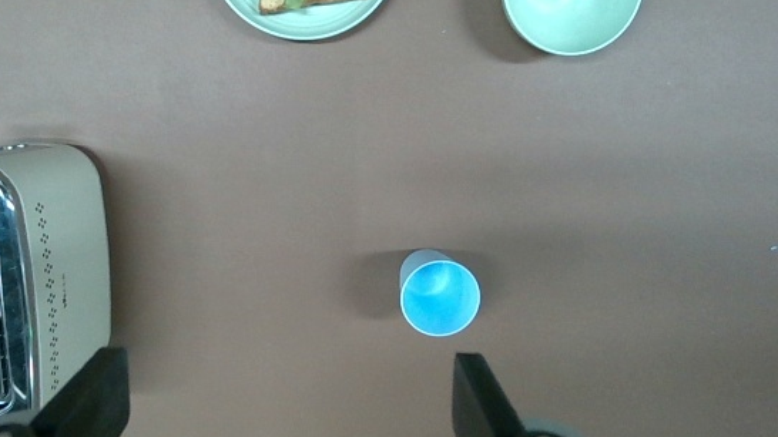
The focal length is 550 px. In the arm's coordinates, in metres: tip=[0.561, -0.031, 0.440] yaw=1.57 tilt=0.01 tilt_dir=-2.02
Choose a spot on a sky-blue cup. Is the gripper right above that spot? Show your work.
Sky-blue cup: at (441, 292)
Spot straight below the gripper: (321, 197)
Gap right in the image ~ 0.125 m
Gap up in the image ~ -0.102 m
Image right, in the arm's axes = (cos(yaw), sin(yaw)) = (cos(1.57), sin(1.57)) = (0.001, 1.000)
Image up, in the arm's axes = (-sin(yaw), cos(yaw)) = (-1.000, 0.001)
Move = gap right * image right + gap up * image up = 0.125 * (0.001, 1.000) + (-0.102) * (-1.000, 0.001) = (0.102, 0.125) m
Goal = tip + move = (0.561, -0.031) + (0.102, 0.125) = (0.663, 0.094) m
Distance to move = sqrt(0.102**2 + 0.125**2) = 0.161 m
Lined up (within 0.02 m)? 0.161 >= 0.02, so no
